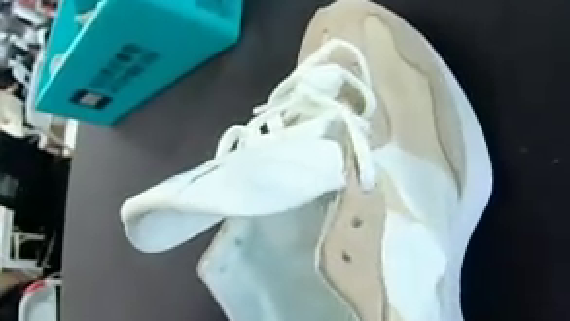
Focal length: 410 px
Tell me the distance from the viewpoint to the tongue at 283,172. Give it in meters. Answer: 0.137 m
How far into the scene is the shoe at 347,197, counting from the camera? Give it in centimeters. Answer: 15.1 cm
